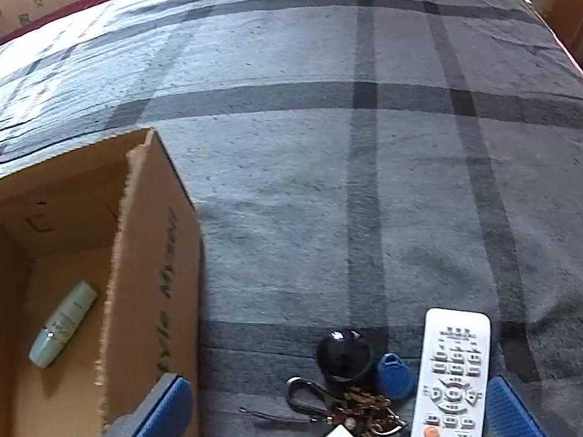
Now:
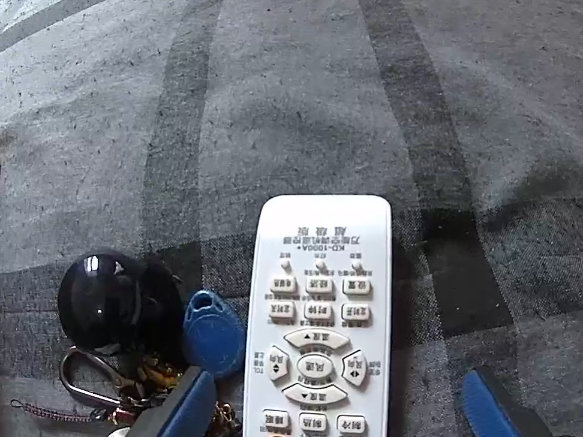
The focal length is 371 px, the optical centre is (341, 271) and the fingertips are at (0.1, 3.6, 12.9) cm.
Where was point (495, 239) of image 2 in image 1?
[534, 338]
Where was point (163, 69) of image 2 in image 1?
[345, 203]
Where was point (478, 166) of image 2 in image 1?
[530, 298]
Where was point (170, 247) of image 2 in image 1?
[369, 328]
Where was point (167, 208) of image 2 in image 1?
[366, 304]
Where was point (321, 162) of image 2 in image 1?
[452, 290]
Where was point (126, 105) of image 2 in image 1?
[323, 224]
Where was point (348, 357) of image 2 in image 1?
[468, 390]
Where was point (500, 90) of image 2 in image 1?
[547, 251]
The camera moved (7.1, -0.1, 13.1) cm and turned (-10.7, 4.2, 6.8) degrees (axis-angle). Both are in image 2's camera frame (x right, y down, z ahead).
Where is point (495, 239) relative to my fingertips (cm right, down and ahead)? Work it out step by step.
In image 1: (534, 338)
Lens distortion: too large to triangulate
Estimated depth ≈ 13.9 cm
Right of the camera ≈ 6.1 cm
Down from the camera ≈ -1.3 cm
From the fingertips = (right, down, depth) - fingertips = (6.1, -1.3, 13.9) - (0.1, 3.6, 12.9) = (6.0, -4.9, 1.0) cm
Would the fingertips close on that exact spot? no
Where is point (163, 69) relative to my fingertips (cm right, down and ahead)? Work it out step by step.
In image 1: (345, 203)
Lens distortion: too large to triangulate
Estimated depth ≈ 16.8 cm
Right of the camera ≈ -10.0 cm
Down from the camera ≈ -11.4 cm
From the fingertips = (right, down, depth) - fingertips = (-10.0, -11.4, 16.8) - (0.1, 3.6, 12.9) = (-10.1, -15.0, 3.9) cm
Would the fingertips close on that exact spot? no
